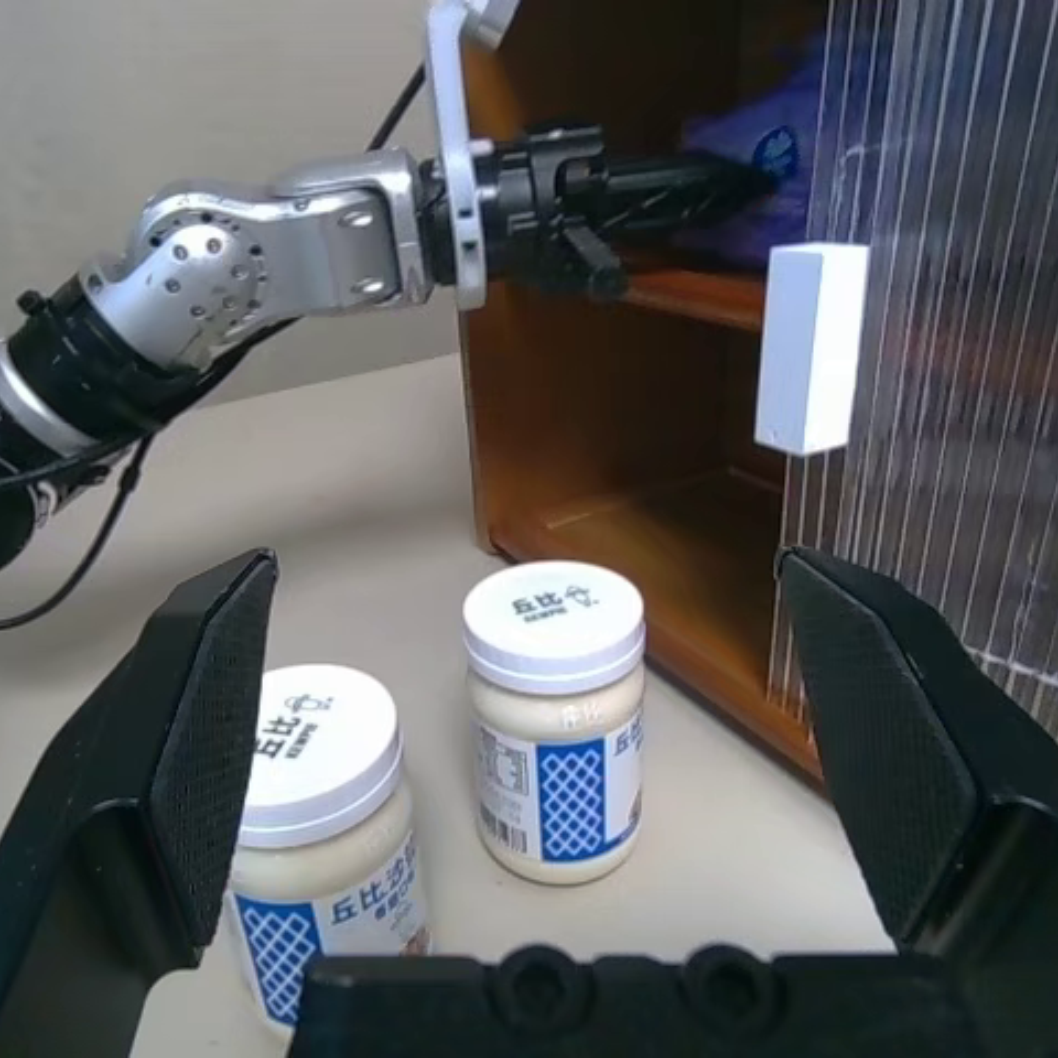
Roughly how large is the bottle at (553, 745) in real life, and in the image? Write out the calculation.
Physical span ≈ 10.1 cm
Edge pixels: (553, 563), (553, 882)
Span in the image = 882 - 563 = 319 px
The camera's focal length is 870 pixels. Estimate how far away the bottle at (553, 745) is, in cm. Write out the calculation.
Depth = focal length · physical span / span in the image = 870 · 10.1 / 319 = 27.5 cm
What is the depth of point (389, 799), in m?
0.218
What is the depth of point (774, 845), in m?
0.286
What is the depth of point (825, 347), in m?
0.229
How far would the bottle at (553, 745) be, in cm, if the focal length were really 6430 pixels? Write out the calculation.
Depth = focal length · physical span / span in the image = 6430 · 10.1 / 319 = 203.6 cm
